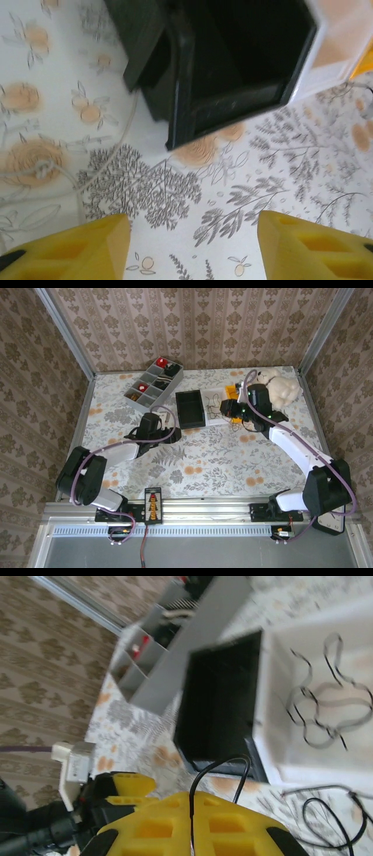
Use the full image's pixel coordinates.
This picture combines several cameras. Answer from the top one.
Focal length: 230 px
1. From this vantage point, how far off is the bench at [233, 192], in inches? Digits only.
7.3
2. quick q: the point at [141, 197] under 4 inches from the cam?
No.
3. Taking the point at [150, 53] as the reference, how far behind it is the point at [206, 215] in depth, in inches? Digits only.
2.0
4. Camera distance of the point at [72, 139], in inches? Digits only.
5.5
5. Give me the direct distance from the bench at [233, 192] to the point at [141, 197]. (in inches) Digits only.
3.0
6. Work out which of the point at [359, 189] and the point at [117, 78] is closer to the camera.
point at [117, 78]
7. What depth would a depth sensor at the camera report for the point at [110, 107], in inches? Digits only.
6.2
